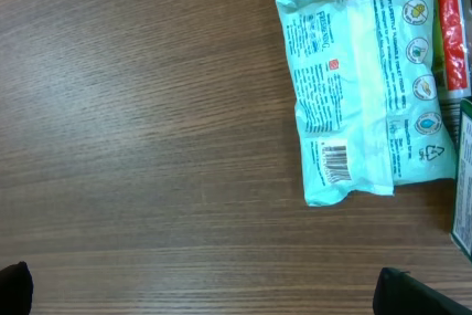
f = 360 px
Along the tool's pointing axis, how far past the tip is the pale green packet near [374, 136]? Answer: Close to 10.7 centimeters.
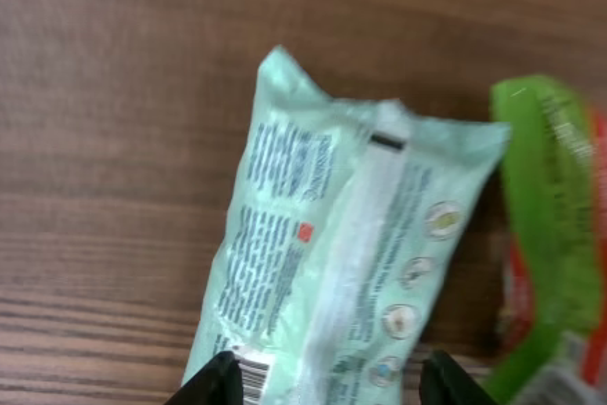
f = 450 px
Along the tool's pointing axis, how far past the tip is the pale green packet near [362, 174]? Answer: Close to 5.4 centimeters.
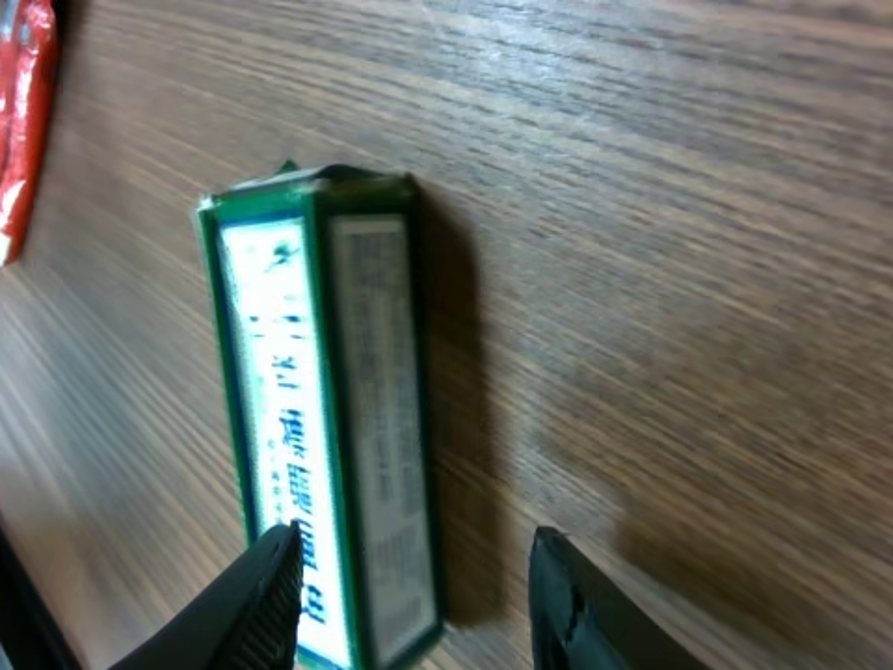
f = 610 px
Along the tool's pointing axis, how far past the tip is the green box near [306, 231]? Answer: Close to 2.3 centimeters.
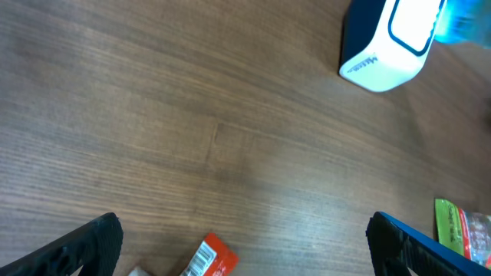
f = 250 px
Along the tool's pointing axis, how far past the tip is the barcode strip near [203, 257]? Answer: Close to 6.3 centimeters.
